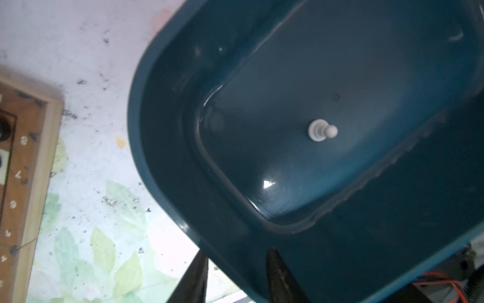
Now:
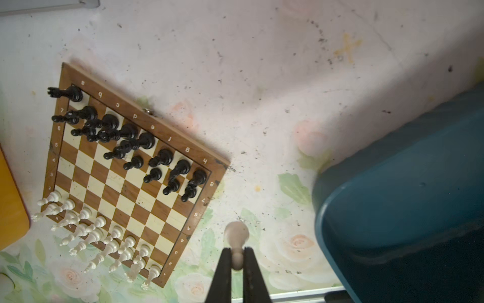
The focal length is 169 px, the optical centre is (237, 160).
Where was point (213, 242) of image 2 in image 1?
[75, 250]
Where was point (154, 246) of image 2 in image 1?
out of view
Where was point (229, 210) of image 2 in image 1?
[85, 190]
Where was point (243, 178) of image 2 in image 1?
[93, 129]
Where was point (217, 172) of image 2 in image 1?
[27, 116]
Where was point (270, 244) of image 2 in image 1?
[164, 233]
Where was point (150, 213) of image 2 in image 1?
out of view
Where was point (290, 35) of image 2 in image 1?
out of view
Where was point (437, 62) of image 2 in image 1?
out of view
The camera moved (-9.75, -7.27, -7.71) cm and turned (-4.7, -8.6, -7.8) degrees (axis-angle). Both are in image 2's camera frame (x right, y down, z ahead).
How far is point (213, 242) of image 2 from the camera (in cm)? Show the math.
In image 1: (75, 250)
Lens distortion: small, but non-square pixels can throw off triangulation
Depth by eye ≈ 26.1 cm
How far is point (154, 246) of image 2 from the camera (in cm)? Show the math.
In image 1: out of view, so can't triangulate
Depth by eye ≈ 26.3 cm
